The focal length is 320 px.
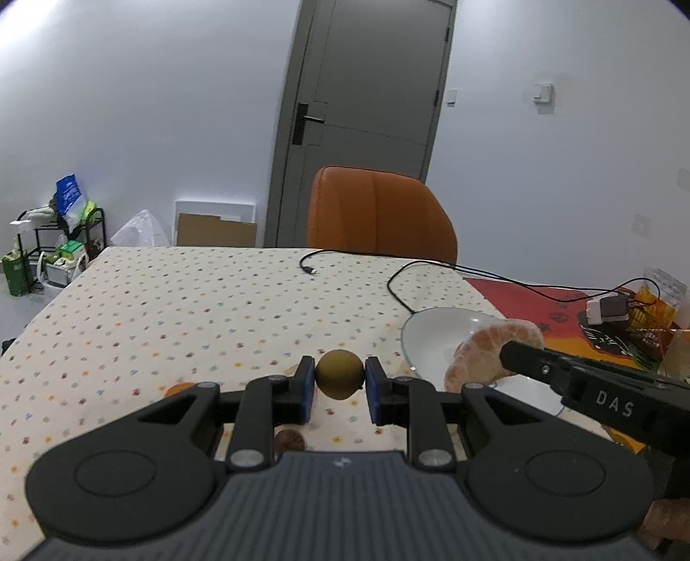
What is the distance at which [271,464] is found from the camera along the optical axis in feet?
0.19

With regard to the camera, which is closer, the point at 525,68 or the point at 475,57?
the point at 525,68

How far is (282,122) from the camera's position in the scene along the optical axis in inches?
59.75

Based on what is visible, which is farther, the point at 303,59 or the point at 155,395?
the point at 303,59

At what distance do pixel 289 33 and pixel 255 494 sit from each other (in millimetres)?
1881

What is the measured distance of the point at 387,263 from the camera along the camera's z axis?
2.047 feet

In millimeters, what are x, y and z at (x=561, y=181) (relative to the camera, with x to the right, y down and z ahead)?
(750, -366, 866)

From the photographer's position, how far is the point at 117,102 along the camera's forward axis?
121.5 centimetres

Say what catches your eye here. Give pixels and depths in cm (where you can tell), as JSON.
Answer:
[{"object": "orange chair", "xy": [379, 212], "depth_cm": 81.8}, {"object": "small round olive-green fruit", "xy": [340, 374], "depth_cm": 13.2}, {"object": "orange fruit", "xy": [179, 389]}, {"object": "crescent", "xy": [492, 349], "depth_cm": 20.5}, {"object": "charger", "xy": [608, 310], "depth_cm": 51.1}]

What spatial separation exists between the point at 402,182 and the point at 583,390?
2.685 feet

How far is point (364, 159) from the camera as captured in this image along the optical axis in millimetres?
1703

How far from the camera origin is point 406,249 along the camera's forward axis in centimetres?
85.3

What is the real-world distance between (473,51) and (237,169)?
1.45m

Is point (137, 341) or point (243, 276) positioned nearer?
point (137, 341)

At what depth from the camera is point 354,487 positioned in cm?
5.1

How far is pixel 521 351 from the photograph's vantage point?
15.0 centimetres

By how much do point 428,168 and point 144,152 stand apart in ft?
5.41

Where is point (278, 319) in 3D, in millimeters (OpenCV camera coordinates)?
(-78, 38, 390)
